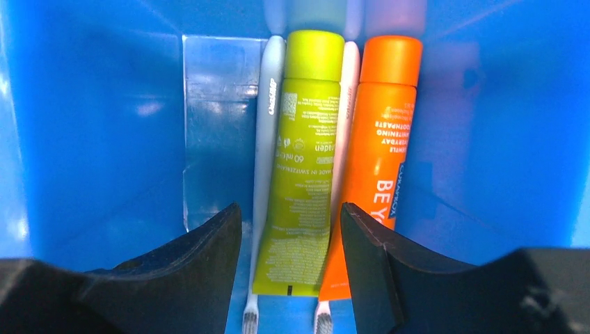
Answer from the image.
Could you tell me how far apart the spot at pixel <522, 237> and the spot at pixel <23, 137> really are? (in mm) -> 136
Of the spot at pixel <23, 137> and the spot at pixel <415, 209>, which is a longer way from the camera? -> spot at pixel <415, 209>
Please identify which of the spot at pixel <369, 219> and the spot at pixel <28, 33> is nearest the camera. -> spot at pixel <28, 33>
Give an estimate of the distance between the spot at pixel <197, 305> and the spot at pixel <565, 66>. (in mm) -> 117
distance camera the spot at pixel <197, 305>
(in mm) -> 79
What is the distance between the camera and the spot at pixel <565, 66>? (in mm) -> 80
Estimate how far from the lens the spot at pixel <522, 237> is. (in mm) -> 93
